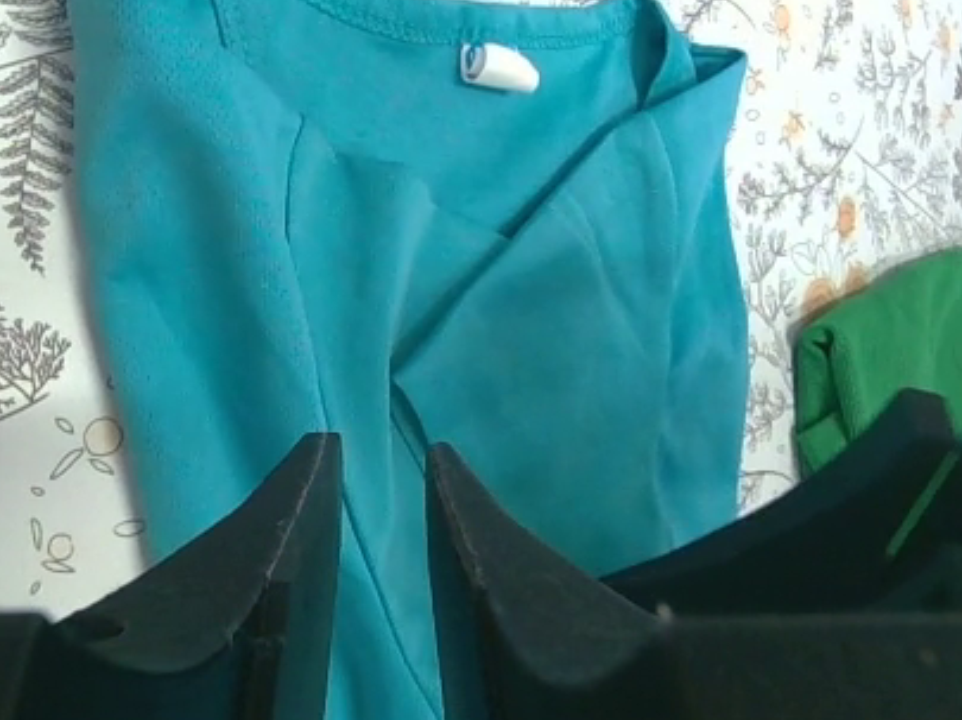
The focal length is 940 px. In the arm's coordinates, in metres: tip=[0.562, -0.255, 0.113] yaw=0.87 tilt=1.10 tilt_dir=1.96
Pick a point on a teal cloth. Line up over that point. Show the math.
Teal cloth: at (347, 241)
Going straight down, the gripper lands at: (145, 433)
Gap right in the picture ≈ 0.053 m
Gap up in the picture ≈ 0.047 m
Picture right, in the arm's axes = (cos(yaw), sin(yaw)) = (cos(0.87), sin(0.87)) = (0.645, 0.764)
Picture up, in the arm's axes = (-sin(yaw), cos(yaw)) = (-0.764, 0.645)
Move = gap right * picture right + gap up * picture up = 0.053 * (0.645, 0.764) + 0.047 * (-0.764, 0.645) = (-0.002, 0.071) m
Goal = tip + move = (0.562, -0.255) + (-0.002, 0.071) = (0.560, -0.184) m
Length of the move = sqrt((-0.002)^2 + 0.071^2) = 0.071 m
Lined up to begin with (within 0.02 m)? 0.071 >= 0.02, so no
